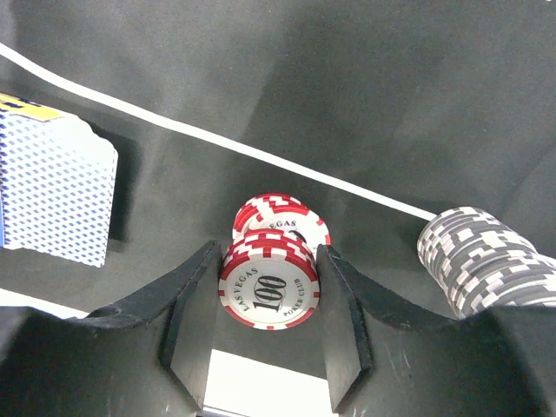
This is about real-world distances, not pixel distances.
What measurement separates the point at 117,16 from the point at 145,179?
0.068m

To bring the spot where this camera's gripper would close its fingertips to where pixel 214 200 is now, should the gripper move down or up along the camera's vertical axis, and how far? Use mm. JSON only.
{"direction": "up", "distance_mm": 22}

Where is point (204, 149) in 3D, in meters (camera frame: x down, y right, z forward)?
(-0.026, -0.032, 0.153)

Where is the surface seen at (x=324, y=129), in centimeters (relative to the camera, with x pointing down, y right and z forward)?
(-3.4, 2.1, 14.7)

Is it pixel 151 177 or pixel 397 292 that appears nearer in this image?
pixel 151 177

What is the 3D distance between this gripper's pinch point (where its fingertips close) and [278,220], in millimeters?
14

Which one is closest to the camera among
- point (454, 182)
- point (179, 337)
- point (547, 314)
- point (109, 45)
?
point (547, 314)

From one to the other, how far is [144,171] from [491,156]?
15.7 cm

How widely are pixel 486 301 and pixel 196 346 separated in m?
0.098

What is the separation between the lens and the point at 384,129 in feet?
0.481

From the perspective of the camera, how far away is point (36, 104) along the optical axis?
144 mm

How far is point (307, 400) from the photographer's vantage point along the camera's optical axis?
235 mm

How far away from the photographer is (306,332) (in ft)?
0.669

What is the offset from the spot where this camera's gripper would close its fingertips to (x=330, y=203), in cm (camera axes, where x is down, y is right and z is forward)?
(-2.0, 2.9, 1.4)

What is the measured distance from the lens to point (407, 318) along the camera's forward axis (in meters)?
0.069

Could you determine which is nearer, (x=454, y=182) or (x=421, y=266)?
(x=454, y=182)

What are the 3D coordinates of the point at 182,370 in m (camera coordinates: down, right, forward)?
(0.040, -0.023, 0.084)

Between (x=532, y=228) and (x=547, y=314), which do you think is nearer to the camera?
(x=547, y=314)

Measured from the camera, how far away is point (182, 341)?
84mm

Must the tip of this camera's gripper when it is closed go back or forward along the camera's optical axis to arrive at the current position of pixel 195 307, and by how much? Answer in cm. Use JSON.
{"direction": "back", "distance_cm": 5.2}

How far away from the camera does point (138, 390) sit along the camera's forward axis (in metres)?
0.063

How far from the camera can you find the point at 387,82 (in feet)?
0.452

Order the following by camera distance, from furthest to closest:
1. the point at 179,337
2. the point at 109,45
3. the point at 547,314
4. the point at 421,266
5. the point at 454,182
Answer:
the point at 421,266 > the point at 454,182 > the point at 109,45 > the point at 179,337 > the point at 547,314

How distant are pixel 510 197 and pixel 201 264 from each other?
144 millimetres

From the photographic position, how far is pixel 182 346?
0.083 metres

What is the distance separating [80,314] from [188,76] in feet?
0.510

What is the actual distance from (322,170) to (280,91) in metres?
0.040
